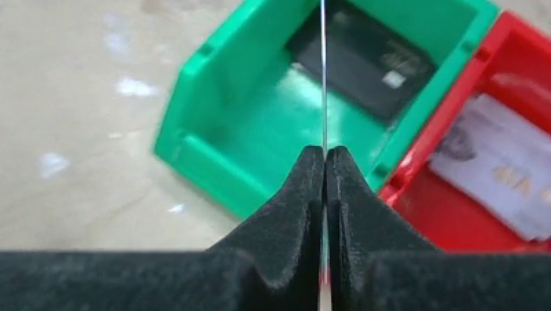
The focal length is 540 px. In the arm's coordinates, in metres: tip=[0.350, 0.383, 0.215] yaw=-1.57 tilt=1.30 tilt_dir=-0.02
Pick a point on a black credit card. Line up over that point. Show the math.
Black credit card: pixel (377, 69)
Spot straight below the gripper: (301, 254)
Gap right in the picture ≈ 0.049 m
Gap up in the picture ≈ 0.121 m
Picture right, in the arm's axes = (cos(yaw), sin(yaw)) = (cos(-1.57), sin(-1.57)) = (0.001, -1.000)
Picture up, in the arm's axes = (-sin(yaw), cos(yaw)) = (1.000, 0.001)
Move = gap right × picture right + gap up × picture up = 0.049 × (0.001, -1.000) + 0.121 × (1.000, 0.001) = (0.121, -0.049) m
Target = tip + move = (0.350, 0.383) + (0.121, -0.049) = (0.471, 0.334) m
Length of the move = √(0.121² + (-0.049)²) = 0.131 m
Already lined up (within 0.02 m)? 0.131 ≥ 0.02, so no
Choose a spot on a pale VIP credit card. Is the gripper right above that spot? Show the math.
Pale VIP credit card: pixel (495, 156)
Spot straight below the gripper: (301, 254)
Gap right in the picture ≈ 0.124 m
Gap up in the picture ≈ 0.061 m
Picture right, in the arm's axes = (cos(yaw), sin(yaw)) = (cos(-1.57), sin(-1.57)) = (0.001, -1.000)
Picture up, in the arm's axes = (-sin(yaw), cos(yaw)) = (1.000, 0.001)
Move = gap right × picture right + gap up × picture up = 0.124 × (0.001, -1.000) + 0.061 × (1.000, 0.001) = (0.061, -0.124) m
Target = tip + move = (0.350, 0.383) + (0.061, -0.124) = (0.411, 0.259) m
Length of the move = √(0.061² + (-0.124)²) = 0.138 m
Lined up (within 0.02 m)? 0.138 ≥ 0.02, so no
